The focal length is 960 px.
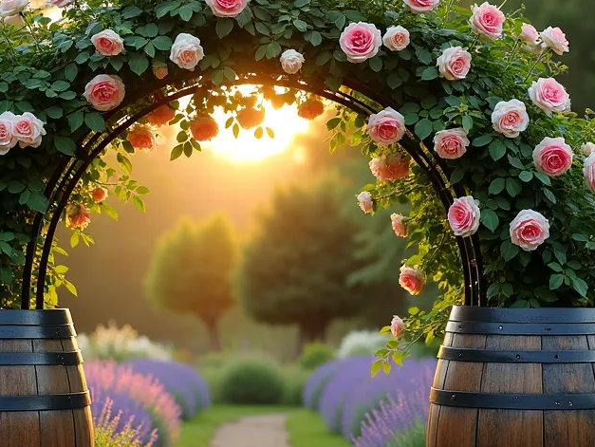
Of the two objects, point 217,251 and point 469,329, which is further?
point 217,251

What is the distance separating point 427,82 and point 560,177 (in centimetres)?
76

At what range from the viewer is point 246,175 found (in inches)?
1765

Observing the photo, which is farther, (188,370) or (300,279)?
(300,279)

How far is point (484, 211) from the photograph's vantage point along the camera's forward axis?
435 centimetres

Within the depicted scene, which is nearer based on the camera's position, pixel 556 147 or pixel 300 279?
pixel 556 147

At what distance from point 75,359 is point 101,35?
1450mm

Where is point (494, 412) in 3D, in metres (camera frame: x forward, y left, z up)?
(4.12, -0.84, -0.81)

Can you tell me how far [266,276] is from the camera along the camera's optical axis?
86.0ft

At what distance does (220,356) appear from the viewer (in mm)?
23037

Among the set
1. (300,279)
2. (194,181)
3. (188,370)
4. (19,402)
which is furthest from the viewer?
(194,181)

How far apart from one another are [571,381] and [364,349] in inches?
541

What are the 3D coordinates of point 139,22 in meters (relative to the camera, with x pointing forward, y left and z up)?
(4.40, 0.72, 0.92)

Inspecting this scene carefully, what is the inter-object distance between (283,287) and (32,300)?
21.0 m

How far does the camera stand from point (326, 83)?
4.55 m

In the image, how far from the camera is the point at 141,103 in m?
4.81

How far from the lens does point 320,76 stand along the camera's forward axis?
15.0ft

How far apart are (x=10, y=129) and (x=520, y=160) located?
7.38ft

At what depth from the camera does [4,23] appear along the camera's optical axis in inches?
176

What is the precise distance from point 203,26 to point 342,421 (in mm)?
7236

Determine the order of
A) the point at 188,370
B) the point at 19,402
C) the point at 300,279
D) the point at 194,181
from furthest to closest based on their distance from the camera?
the point at 194,181 > the point at 300,279 > the point at 188,370 > the point at 19,402

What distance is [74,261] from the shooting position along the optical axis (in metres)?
35.9

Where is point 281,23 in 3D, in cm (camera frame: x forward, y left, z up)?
(437, 7, 91)
